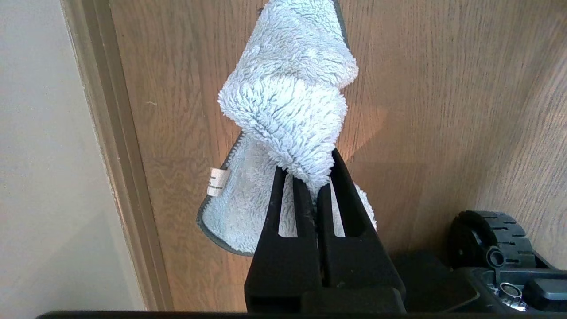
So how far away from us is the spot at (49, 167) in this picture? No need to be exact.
It's 33 centimeters away.
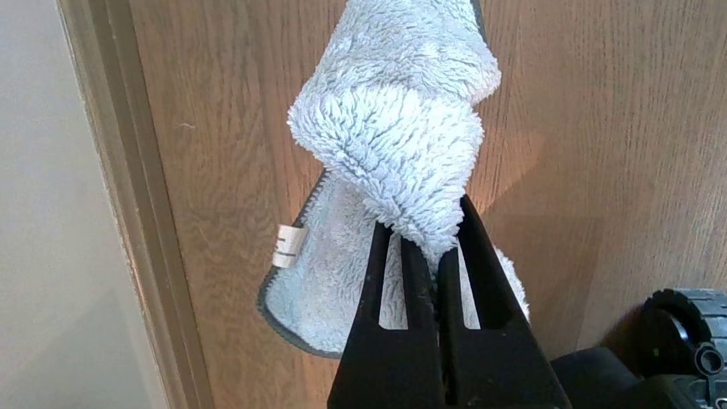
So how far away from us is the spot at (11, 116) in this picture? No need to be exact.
It's 32 centimeters away.
